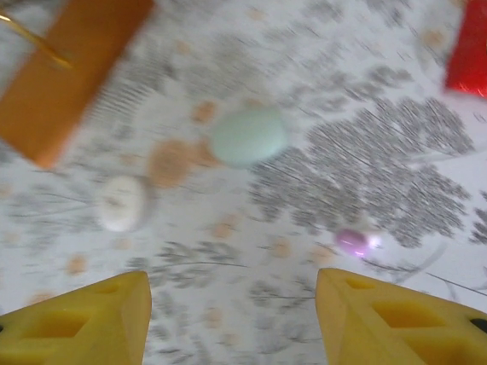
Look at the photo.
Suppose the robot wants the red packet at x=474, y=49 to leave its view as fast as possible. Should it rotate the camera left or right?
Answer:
left
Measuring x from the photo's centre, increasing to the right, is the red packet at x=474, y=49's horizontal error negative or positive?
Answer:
positive
